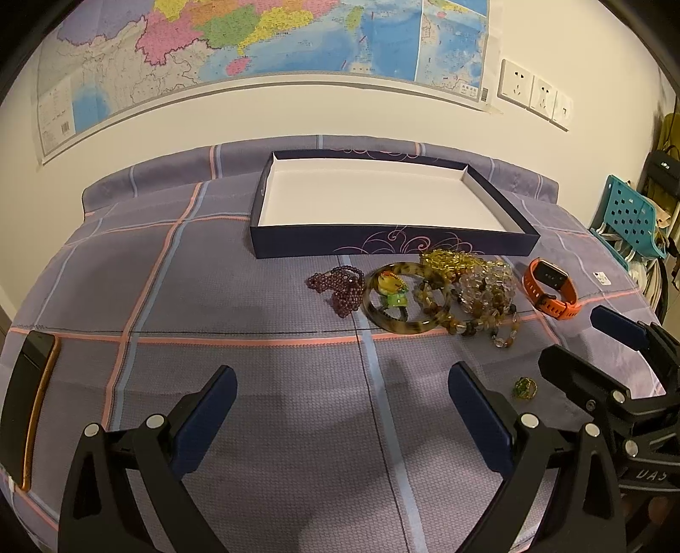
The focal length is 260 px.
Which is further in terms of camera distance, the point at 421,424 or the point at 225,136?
the point at 225,136

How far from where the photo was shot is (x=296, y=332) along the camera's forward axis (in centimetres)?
16.3

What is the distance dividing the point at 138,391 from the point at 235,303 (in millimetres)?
93

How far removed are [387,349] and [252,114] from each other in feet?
1.305

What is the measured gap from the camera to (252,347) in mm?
152

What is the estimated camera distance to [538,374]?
143 mm

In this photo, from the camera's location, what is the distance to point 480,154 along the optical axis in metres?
0.413

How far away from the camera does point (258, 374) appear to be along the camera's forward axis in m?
0.140

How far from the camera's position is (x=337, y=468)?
10.7 cm

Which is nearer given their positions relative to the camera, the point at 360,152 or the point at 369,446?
the point at 369,446

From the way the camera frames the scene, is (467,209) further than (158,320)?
Yes

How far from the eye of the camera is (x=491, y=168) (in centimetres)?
41.1

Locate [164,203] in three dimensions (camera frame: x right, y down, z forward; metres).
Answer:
(-0.236, -0.120, 0.276)

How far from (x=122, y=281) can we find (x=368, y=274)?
22.5 cm

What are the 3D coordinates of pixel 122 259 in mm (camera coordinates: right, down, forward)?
(-225, -35, 196)

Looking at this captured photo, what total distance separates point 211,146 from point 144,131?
14.5 centimetres

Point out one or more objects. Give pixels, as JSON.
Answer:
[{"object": "phone", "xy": [30, 404]}]

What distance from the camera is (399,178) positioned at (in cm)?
33.5
